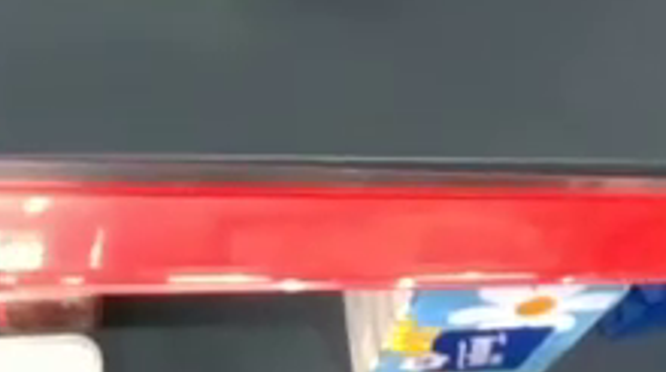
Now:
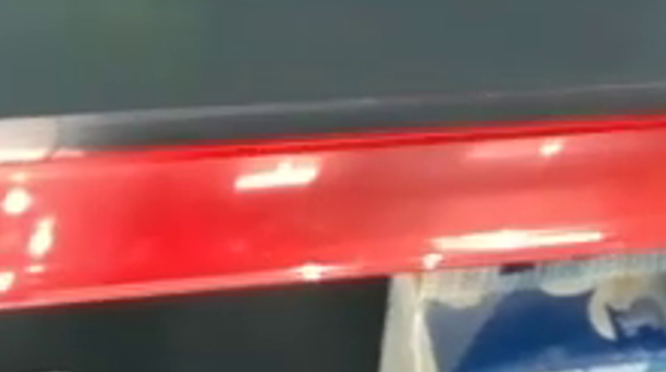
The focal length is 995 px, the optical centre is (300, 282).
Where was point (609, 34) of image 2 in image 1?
[601, 111]
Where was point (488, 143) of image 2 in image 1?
[490, 208]
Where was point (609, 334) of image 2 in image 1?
hidden
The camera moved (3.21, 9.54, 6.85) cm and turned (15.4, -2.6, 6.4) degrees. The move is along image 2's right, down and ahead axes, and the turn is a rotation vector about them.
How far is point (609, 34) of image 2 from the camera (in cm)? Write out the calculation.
Same point in image 1: (601, 111)
Lens distortion: small
Corrected for the turn = (601, 111) rotated by (-15.4, 2.6, -6.4) degrees = (640, 344)
Shift in y = 344 − 34 = 310 px
Pixels from centre = 344 − 282 = 62 px
Depth = (focal length × move down − pixels from centre × move ahead) / shift = (995 × 9.54 − 62 × 6.85) / 310 = (9492.3 − 424.7) / 310 = 9067.6 / 310 = 29.3 cm
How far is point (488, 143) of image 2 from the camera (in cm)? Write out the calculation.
Same point in image 1: (490, 208)
Lens distortion: small
Corrected for the turn = (490, 208) rotated by (-15.4, 2.6, -6.4) degrees = (546, 454)
Shift in y = 454 − 143 = 311 px
Pixels from centre = 454 − 282 = 172 px
Depth = (focal length × move down − pixels from centre × move ahead) / shift = (995 × 9.54 − 172 × 6.85) / 311 = (9492.3 − 1178.2) / 311 = 8314.1 / 311 = 26.7 cm
